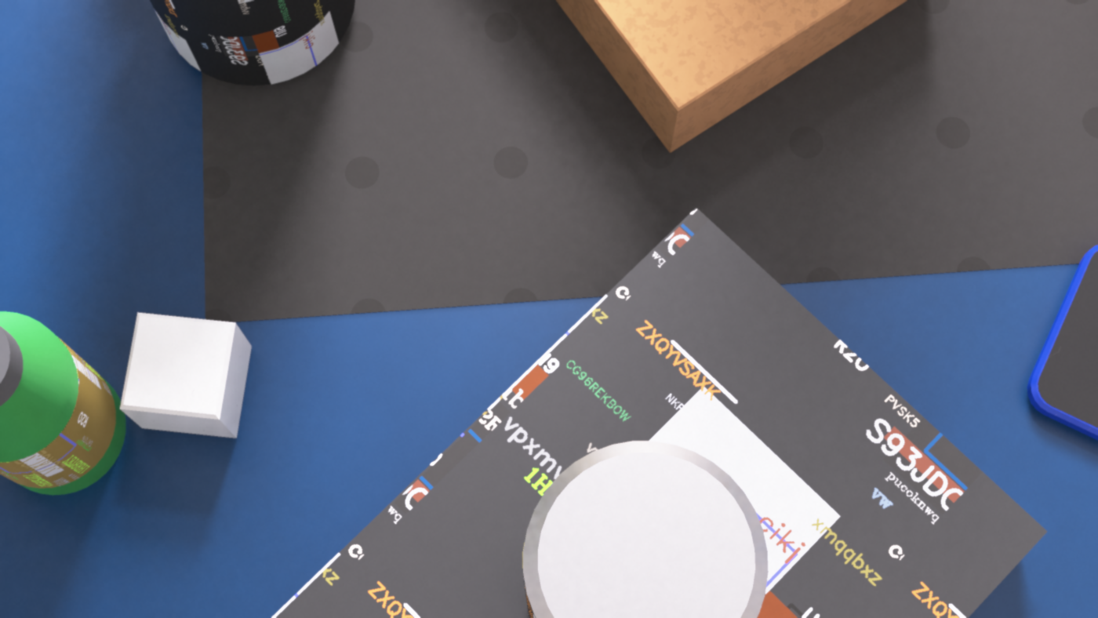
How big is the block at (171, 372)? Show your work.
Actual span ≈ 4.3 cm
Edge pixels: (127, 368), (245, 381)
Span in the image = sqrt((245 - 127)^2 + (381 - 368)^2) = 119 px
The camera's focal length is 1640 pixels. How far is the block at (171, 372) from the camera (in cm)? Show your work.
Distance from the camera = focal length * actual span / span in the image = 1640 * 4.3 / 119 = 59.3 cm
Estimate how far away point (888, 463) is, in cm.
56.8
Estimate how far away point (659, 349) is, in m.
0.580
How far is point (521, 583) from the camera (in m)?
0.557
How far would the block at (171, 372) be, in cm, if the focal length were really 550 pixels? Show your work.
Distance from the camera = focal length * actual span / span in the image = 550 * 4.3 / 119 = 19.9 cm
